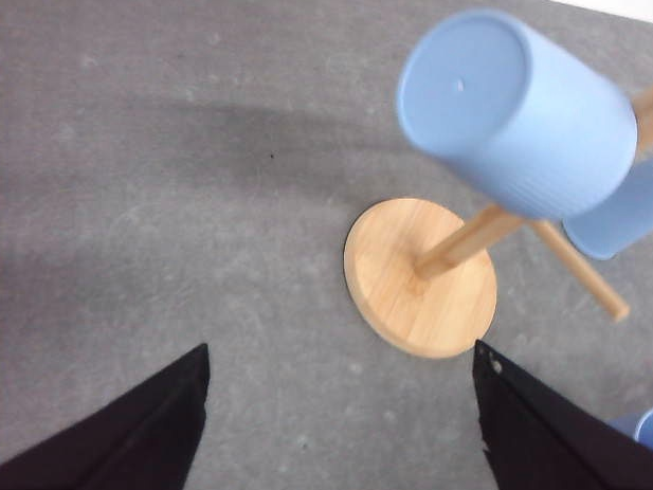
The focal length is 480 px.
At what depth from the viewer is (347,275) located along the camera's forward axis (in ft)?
1.351

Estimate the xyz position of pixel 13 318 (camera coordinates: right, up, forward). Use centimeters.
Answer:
(-20.2, -4.7, 31.9)

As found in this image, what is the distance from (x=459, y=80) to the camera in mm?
192

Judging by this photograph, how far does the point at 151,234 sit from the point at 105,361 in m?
0.098

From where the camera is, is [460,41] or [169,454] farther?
[460,41]

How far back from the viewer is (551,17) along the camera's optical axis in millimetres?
713

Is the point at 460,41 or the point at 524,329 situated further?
the point at 524,329

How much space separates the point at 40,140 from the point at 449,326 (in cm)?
35.8

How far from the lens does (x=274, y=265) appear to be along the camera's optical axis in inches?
15.60

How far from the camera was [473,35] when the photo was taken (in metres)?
0.188

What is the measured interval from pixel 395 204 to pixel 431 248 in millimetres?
53

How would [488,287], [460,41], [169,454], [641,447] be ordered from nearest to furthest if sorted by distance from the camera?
1. [641,447]
2. [169,454]
3. [460,41]
4. [488,287]

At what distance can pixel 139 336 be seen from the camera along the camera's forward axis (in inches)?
13.38

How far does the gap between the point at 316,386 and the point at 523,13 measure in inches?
24.44

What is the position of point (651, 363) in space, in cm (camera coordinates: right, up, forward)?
(34.3, -12.5, 49.8)

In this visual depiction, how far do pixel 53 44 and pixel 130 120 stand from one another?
0.296 feet

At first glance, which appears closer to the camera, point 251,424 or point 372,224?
point 251,424

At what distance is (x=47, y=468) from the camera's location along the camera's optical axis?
75mm

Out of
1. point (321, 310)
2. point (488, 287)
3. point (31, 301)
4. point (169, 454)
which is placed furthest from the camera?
point (488, 287)

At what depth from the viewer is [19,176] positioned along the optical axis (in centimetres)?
35.6

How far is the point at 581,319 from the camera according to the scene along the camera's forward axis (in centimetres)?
49.0

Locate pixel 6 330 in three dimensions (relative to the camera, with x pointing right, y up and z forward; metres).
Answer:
(-0.203, -0.055, 0.315)

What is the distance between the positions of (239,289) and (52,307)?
0.125m
